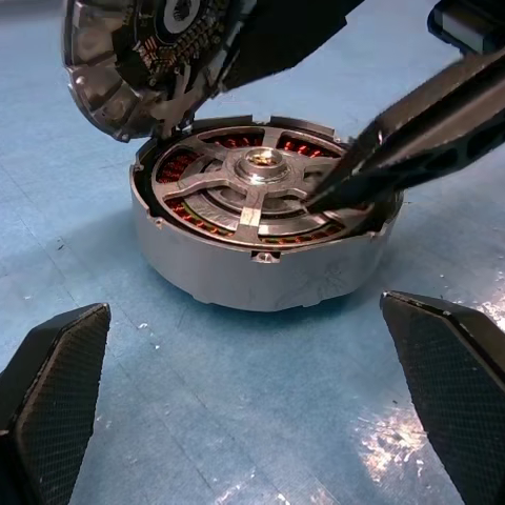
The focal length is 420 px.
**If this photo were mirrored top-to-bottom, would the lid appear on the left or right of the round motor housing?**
Left

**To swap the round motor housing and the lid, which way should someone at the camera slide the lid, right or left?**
Right

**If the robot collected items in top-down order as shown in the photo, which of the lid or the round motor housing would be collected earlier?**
The lid

